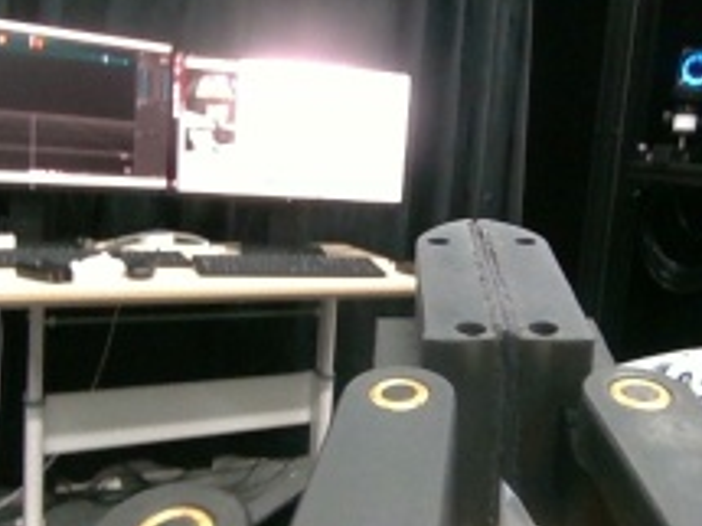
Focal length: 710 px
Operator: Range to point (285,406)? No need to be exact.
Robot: 2.0 metres.
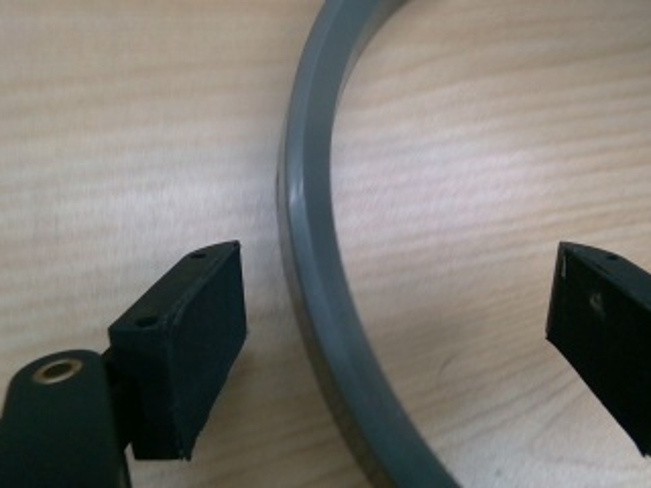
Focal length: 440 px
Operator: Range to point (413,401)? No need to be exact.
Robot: 0.1 metres.
